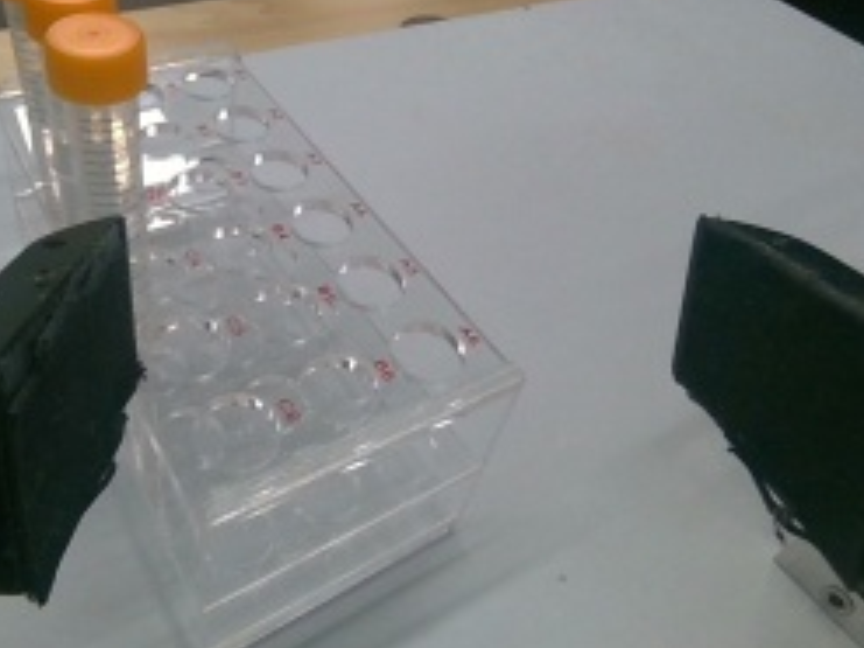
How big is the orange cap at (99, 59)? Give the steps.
Physical size ≈ 2.0 cm
Endpoints: (47, 59), (145, 59)
Size in pixels = 145 − 47 = 98 px
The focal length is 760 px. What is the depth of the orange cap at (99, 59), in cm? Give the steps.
Distance from the camera = focal length × physical size / size in pixels = 760 × 2.0 / 98 = 15.5 cm
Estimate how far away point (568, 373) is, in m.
0.265
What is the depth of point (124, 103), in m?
0.162
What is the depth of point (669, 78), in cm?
43.1
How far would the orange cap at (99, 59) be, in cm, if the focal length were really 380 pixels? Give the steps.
Distance from the camera = focal length × physical size / size in pixels = 380 × 2.0 / 98 = 7.8 cm
